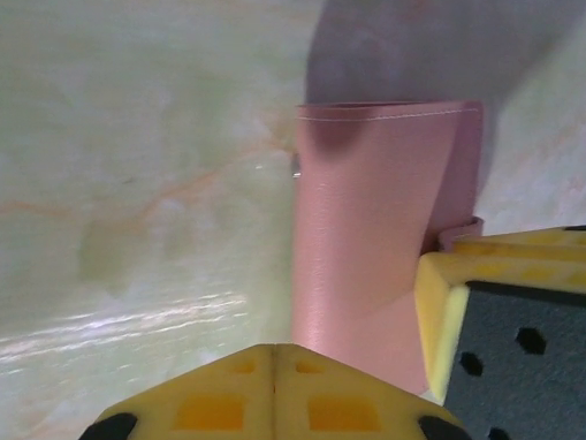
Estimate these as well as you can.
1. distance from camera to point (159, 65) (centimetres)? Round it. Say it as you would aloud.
Ten centimetres
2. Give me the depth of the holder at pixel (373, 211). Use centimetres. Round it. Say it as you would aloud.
Thirteen centimetres
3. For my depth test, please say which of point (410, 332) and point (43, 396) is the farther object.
Point (410, 332)
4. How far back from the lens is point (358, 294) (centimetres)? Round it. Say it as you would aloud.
Fourteen centimetres
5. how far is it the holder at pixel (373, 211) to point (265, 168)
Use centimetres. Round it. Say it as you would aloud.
Three centimetres
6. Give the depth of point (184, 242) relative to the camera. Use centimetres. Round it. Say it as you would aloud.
Twelve centimetres
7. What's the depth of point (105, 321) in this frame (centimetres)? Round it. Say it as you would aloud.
Eleven centimetres
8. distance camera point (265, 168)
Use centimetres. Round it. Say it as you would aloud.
Thirteen centimetres
